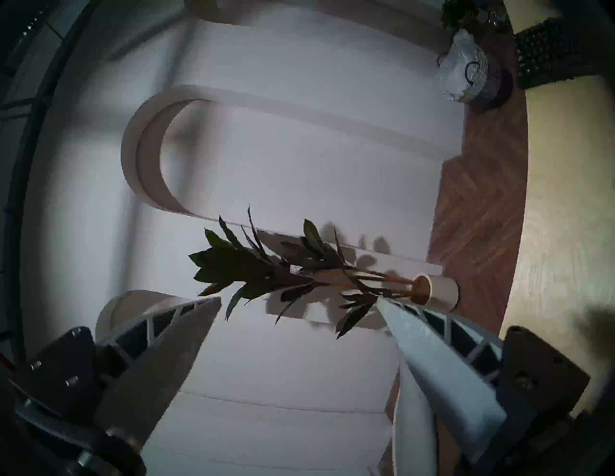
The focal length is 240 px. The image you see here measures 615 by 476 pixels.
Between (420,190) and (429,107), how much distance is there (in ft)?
1.962

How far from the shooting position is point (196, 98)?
1442mm

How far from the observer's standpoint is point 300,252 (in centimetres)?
134.3

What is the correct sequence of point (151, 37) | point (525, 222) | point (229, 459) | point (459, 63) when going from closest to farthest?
point (525, 222)
point (459, 63)
point (151, 37)
point (229, 459)

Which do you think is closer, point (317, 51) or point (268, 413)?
point (317, 51)

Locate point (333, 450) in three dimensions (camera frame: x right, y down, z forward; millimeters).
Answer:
(223, 1628, 1526)

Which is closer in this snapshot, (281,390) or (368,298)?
(368,298)

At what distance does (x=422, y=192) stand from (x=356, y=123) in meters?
0.730

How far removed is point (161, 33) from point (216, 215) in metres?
1.306

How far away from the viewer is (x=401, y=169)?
1684mm

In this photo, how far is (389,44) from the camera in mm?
1625

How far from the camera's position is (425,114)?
4.897 ft

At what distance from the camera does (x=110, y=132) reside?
124.4 centimetres

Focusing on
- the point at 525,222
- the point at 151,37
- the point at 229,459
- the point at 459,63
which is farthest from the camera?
the point at 229,459

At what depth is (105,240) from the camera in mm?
1270

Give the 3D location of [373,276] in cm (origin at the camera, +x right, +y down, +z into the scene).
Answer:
(43.5, 24.8, 144.6)

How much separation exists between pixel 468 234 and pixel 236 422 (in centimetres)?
197.1

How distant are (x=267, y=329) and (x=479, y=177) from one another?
67.37 inches

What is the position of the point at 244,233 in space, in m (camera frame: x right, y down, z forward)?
(-0.349, -0.021, 1.361)

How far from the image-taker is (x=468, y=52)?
3.253 feet

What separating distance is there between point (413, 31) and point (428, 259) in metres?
1.918

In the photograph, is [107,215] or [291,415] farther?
[291,415]

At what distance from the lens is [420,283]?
1.438m
